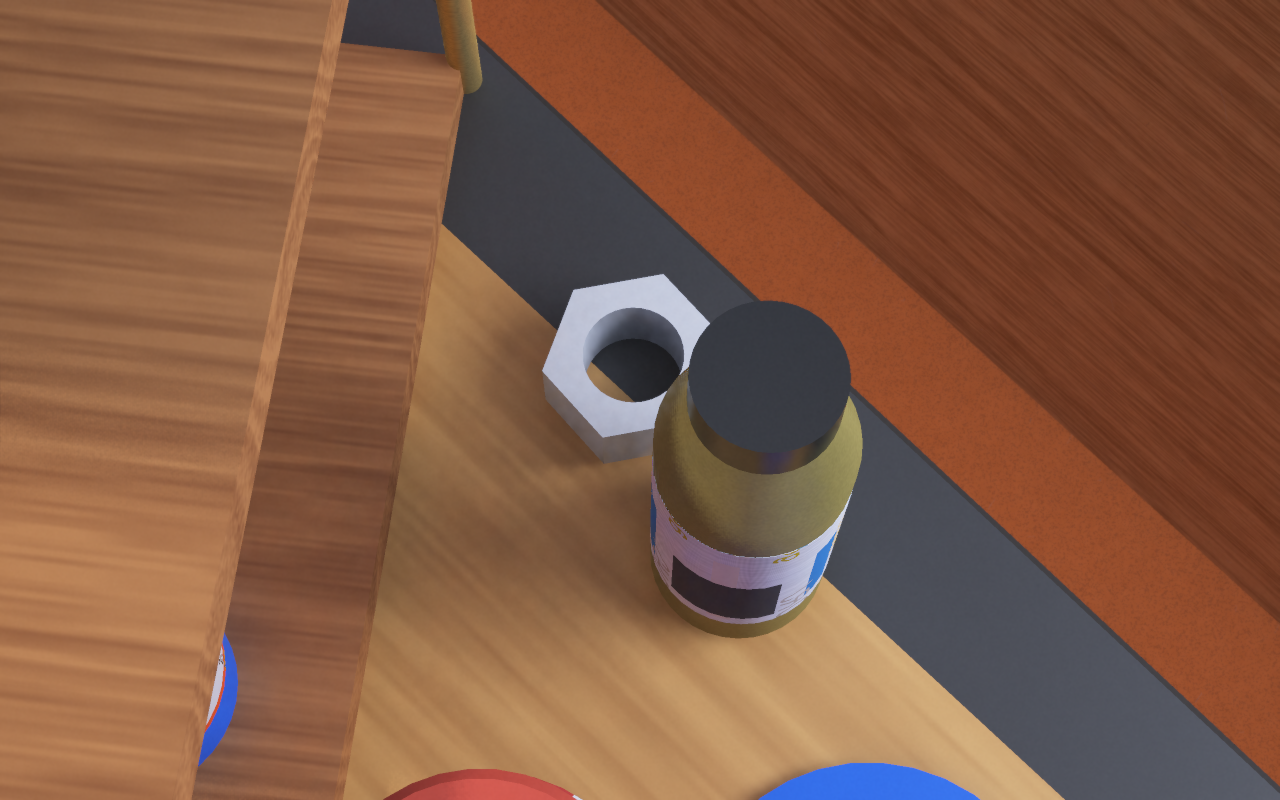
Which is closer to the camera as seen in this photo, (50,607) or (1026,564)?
(50,607)

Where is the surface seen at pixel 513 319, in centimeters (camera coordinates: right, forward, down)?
(-3.2, 50.3, -2.0)

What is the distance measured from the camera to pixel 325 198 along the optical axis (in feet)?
1.644

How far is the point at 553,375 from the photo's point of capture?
476 mm

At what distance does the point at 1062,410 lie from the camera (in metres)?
1.327

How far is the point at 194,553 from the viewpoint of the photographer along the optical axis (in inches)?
12.51

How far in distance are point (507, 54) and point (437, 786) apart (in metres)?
1.144

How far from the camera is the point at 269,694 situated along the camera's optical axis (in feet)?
1.504

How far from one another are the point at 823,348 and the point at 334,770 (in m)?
0.162

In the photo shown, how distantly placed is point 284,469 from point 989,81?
2.312 feet

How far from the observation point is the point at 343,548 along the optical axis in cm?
47.0

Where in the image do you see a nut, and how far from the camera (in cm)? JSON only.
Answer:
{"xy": [600, 328], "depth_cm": 48.7}

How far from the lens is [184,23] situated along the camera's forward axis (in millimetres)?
350

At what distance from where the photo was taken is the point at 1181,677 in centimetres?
128.7

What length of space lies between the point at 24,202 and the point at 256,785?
16.6cm

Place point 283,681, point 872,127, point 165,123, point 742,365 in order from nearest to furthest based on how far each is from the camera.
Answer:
point 165,123 → point 742,365 → point 283,681 → point 872,127

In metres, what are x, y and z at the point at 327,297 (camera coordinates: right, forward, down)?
(-0.077, 0.492, -0.025)

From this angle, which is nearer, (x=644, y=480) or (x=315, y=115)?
(x=315, y=115)
